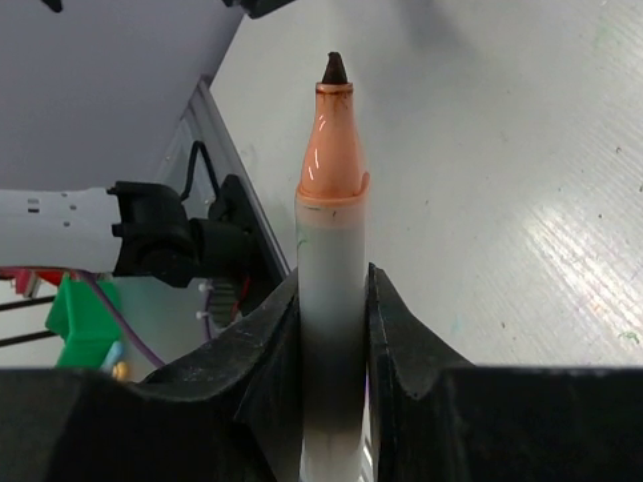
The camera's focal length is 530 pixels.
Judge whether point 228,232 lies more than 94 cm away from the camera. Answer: no
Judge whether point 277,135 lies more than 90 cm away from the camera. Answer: no
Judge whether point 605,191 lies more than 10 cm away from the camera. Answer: yes
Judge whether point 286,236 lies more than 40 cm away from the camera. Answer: yes
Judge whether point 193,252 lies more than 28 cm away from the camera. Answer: yes
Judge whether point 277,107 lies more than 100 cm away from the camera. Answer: no
